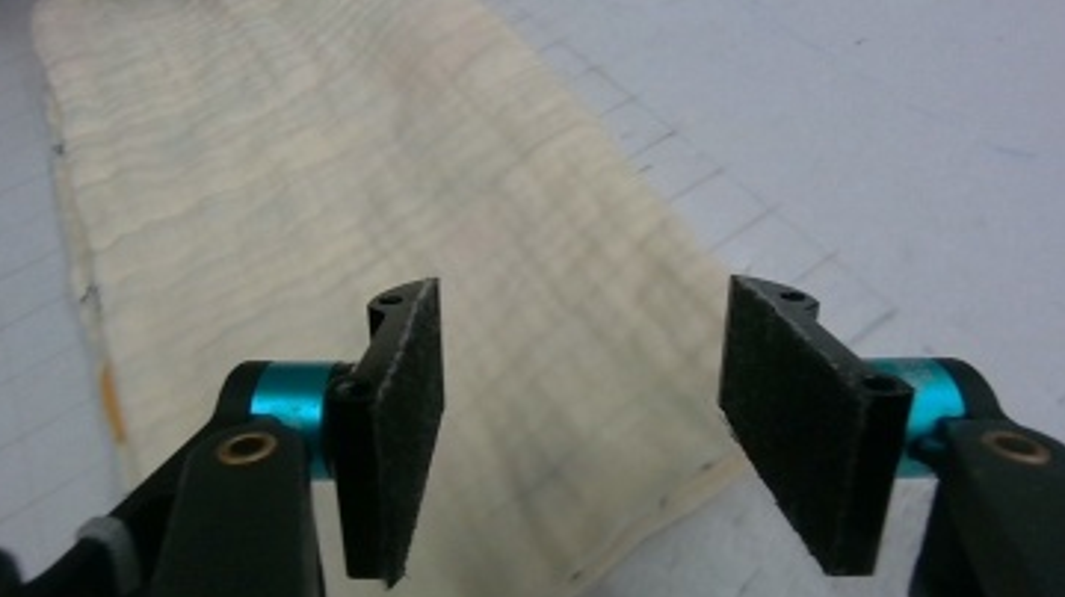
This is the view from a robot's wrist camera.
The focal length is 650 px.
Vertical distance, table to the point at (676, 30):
0.0 inches
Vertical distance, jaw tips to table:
1.5 inches
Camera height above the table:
5.4 inches
